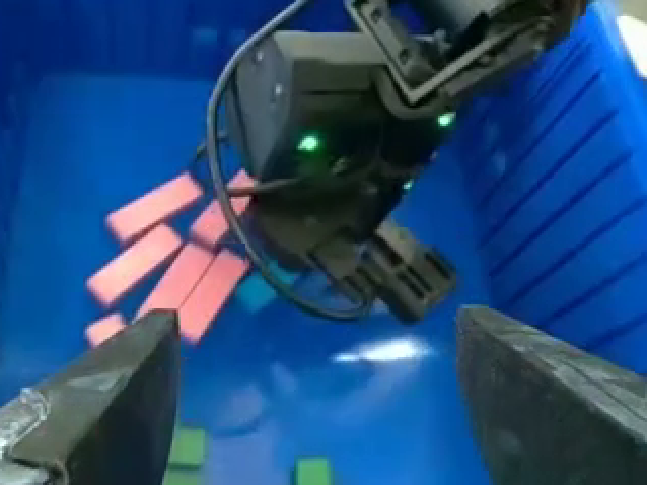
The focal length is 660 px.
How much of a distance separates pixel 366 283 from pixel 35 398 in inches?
13.34

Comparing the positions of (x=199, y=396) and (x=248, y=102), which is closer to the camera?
(x=248, y=102)

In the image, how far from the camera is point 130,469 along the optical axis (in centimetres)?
7.9

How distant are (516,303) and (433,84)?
0.261m

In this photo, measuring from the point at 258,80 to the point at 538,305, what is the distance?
11.12 inches

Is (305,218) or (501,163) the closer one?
(305,218)

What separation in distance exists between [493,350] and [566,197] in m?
0.399

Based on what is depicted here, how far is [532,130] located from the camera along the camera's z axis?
19.82 inches

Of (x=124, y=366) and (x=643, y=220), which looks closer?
(x=124, y=366)

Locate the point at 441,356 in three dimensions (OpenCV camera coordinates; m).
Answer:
(0.088, 0.087, 0.516)

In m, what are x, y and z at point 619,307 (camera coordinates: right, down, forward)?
(0.179, 0.039, 0.416)

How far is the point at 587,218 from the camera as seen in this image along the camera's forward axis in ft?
1.464

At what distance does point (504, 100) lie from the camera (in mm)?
538

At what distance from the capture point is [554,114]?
48.0 cm

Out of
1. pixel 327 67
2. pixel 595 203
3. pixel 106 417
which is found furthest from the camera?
pixel 595 203

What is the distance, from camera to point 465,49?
1.026 ft

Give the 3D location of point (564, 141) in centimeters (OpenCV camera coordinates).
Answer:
(16.5, -7.0, 46.8)

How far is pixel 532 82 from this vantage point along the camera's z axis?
0.503 metres

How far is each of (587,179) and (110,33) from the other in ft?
1.220

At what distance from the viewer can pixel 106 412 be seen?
2.71 inches

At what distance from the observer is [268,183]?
0.344m

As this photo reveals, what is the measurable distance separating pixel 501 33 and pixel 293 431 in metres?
0.298

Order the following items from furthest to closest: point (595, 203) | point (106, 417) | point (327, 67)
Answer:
1. point (595, 203)
2. point (327, 67)
3. point (106, 417)
